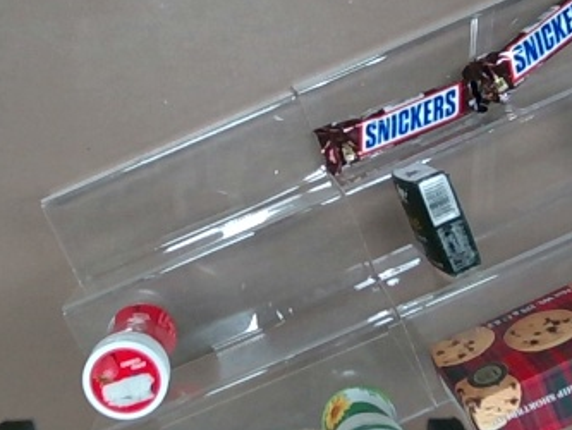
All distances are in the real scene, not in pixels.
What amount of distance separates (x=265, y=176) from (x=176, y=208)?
80mm

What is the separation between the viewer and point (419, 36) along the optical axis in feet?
1.846

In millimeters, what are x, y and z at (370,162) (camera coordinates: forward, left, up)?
(552, -68, 43)

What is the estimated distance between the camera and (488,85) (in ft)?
1.662

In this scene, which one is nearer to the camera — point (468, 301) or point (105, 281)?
point (468, 301)

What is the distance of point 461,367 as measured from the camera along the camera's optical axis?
16.28 inches

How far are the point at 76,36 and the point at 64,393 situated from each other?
0.301 m

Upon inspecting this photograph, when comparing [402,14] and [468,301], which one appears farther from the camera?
[402,14]

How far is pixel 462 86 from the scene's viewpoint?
0.509 metres

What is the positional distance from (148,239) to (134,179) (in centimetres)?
5.2

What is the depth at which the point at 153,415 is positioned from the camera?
466 mm

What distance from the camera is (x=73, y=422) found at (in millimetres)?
596

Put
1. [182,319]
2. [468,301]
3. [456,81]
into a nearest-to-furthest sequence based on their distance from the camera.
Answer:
[468,301], [456,81], [182,319]

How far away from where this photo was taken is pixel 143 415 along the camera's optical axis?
1.376 feet

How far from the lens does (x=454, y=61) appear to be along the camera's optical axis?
0.567 m

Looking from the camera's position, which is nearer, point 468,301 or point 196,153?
point 468,301

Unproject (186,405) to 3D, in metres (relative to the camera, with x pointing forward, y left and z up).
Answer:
(0.479, 0.069, -0.132)

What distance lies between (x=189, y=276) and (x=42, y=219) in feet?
0.431

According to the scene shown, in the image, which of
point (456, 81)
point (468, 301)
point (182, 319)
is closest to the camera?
point (468, 301)

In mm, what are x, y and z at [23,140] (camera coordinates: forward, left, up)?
(556, 215, 61)

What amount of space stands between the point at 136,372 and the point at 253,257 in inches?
8.03

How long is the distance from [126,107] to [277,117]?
4.91 inches

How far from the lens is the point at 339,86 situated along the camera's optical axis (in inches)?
22.23
